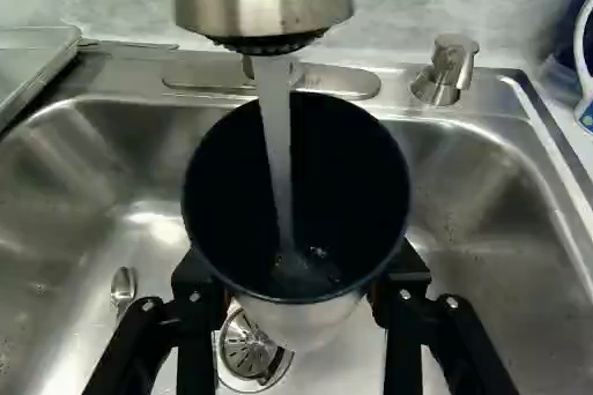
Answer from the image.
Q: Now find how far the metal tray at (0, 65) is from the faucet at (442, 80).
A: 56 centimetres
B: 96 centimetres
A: A
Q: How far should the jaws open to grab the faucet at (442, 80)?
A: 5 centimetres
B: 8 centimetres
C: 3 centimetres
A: A
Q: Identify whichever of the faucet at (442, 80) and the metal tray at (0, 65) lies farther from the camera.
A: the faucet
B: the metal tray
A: B
